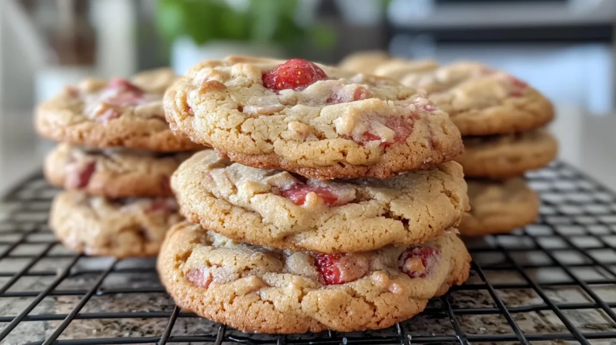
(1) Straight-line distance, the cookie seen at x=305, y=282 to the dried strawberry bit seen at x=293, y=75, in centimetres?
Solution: 5.7
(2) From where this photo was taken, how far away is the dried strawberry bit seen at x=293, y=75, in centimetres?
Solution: 24.4
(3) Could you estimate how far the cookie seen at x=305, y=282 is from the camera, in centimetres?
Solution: 23.1
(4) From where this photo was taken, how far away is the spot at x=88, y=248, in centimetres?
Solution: 29.3
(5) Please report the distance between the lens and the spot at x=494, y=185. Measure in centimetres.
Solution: 30.8
